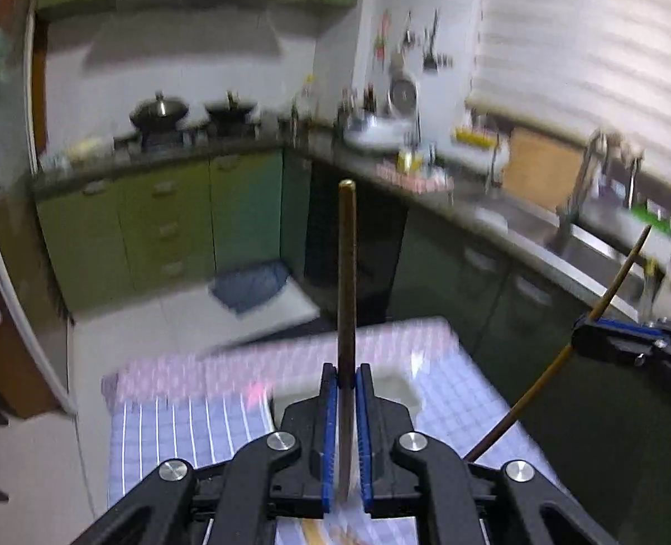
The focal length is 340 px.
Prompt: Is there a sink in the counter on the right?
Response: Yes, there is.

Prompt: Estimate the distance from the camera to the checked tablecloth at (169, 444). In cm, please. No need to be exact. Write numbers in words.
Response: Thirty-eight centimetres.

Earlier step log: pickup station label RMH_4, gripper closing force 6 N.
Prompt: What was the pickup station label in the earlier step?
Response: The pickup station label was RMH_4.

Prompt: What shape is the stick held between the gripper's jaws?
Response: Long, thin and straight

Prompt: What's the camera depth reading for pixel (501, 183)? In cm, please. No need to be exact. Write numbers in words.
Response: One hundred thirty centimetres.

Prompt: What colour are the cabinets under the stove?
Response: The cabinets under the stove are green.

